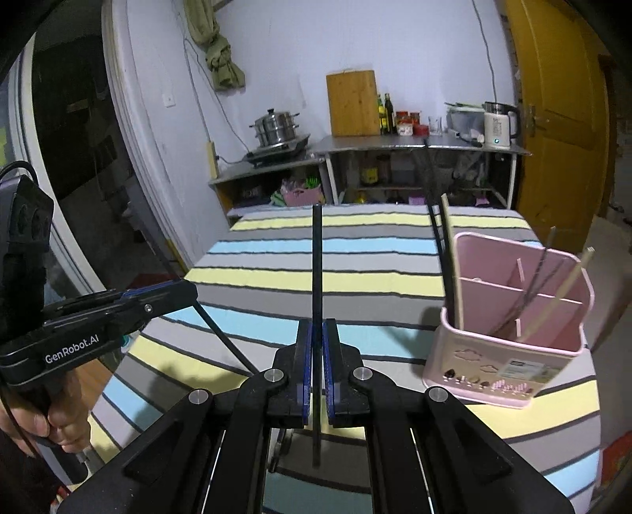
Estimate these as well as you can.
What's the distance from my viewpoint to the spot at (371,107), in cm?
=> 122.2 cm
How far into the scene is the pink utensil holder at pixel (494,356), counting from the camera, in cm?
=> 14.6 cm
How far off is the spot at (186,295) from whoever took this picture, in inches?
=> 6.0 in
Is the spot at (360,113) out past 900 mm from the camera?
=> yep
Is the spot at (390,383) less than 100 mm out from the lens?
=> yep
